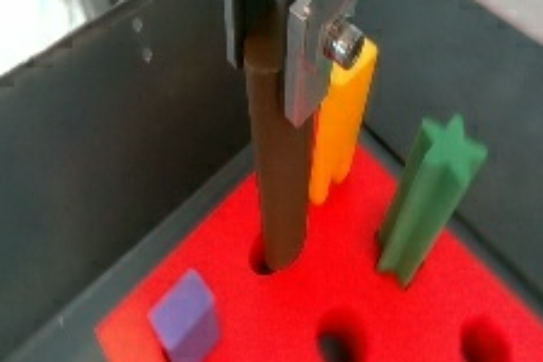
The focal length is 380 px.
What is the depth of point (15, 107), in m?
0.241
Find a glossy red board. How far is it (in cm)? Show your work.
Position in the image: (457, 327)
Edge pixels: (124, 301), (520, 301)
Apparent span = 520 − 124 = 396 px
Real span ≈ 28.1 cm
Distance = focal length × real span / apparent span = 380 × 28.1 / 396 = 27.0 cm
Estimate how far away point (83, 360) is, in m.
0.292
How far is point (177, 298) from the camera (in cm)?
21.5
